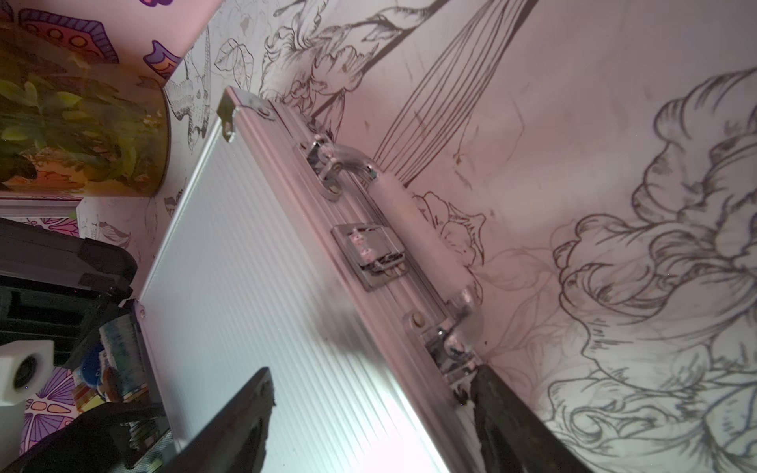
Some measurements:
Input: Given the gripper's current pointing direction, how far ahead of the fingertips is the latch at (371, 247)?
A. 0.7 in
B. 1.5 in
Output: B. 1.5 in
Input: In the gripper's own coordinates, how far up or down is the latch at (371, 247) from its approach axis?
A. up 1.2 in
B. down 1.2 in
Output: A. up 1.2 in
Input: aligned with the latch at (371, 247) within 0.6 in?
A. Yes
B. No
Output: B. No
